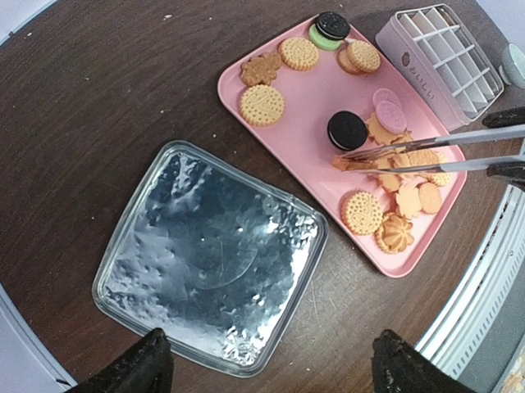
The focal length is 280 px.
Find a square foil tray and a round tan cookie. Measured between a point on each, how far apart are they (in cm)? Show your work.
Square foil tray: pixel (214, 251), depth ≈ 25.7 cm
Round tan cookie: pixel (261, 106), depth ≈ 27.2 cm
Difference across the image ≈ 15.3 cm
Depth difference = 27.2 − 25.7 = 1.5 cm
Distance = √(difference across the image² + depth difference²) = √(15.3² + 1.5²) = 15.4 cm
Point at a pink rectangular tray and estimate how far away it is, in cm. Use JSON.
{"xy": [321, 92], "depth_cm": 30.1}
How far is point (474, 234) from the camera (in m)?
0.33
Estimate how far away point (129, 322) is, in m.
0.23
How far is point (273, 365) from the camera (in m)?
0.26
